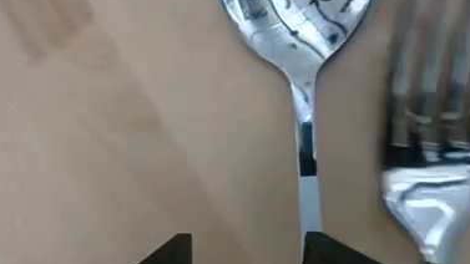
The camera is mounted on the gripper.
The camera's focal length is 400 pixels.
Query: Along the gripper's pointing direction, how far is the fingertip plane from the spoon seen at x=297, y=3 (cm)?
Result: 2.0
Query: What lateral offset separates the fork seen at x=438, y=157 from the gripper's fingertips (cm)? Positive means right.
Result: 4.7
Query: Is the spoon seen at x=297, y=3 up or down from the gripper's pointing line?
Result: up
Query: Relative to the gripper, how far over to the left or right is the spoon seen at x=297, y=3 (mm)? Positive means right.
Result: 12
